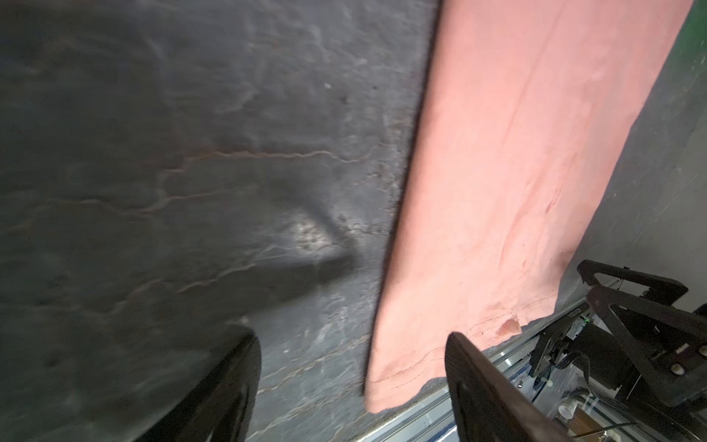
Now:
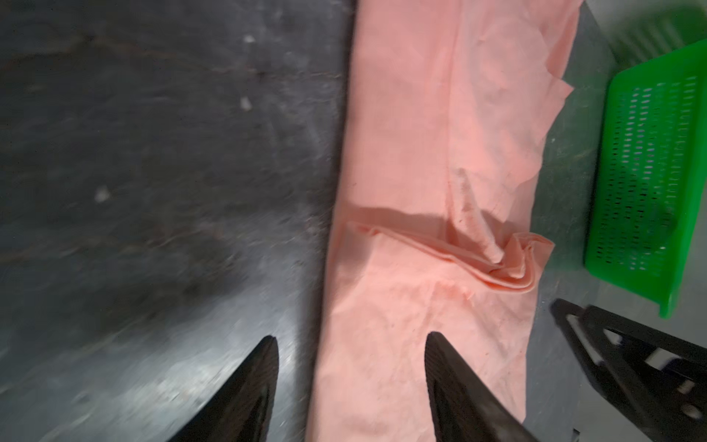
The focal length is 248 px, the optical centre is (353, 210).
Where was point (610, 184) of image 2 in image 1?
out of view
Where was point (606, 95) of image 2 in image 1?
out of view
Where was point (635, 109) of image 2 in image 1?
out of view
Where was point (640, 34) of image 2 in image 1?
out of view
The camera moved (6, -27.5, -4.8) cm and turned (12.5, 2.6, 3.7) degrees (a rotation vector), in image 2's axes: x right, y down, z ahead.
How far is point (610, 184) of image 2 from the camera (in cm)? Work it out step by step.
Same point in image 1: out of view, so can't triangulate
Estimated depth ≈ 37.8 cm
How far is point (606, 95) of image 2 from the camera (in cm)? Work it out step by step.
Same point in image 1: out of view, so can't triangulate
Estimated depth ≈ 38.1 cm
